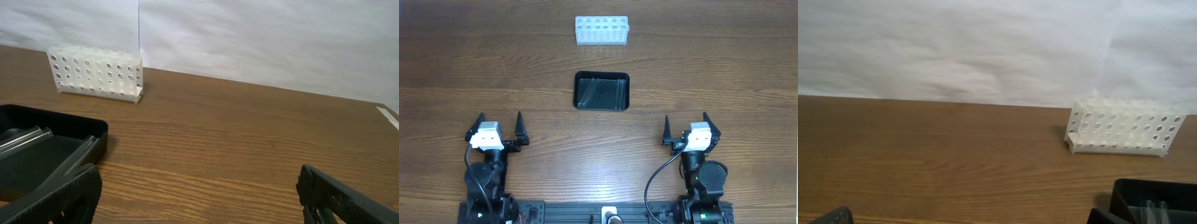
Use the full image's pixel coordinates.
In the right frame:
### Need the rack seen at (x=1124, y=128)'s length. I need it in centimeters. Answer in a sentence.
Physically, the rack seen at (x=1124, y=128) is about 19.3 cm in length.

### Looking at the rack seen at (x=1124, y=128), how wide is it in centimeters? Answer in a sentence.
The true width of the rack seen at (x=1124, y=128) is 10.2 cm.

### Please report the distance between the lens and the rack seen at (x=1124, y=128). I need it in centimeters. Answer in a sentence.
The rack seen at (x=1124, y=128) sits 43.7 cm from the camera.

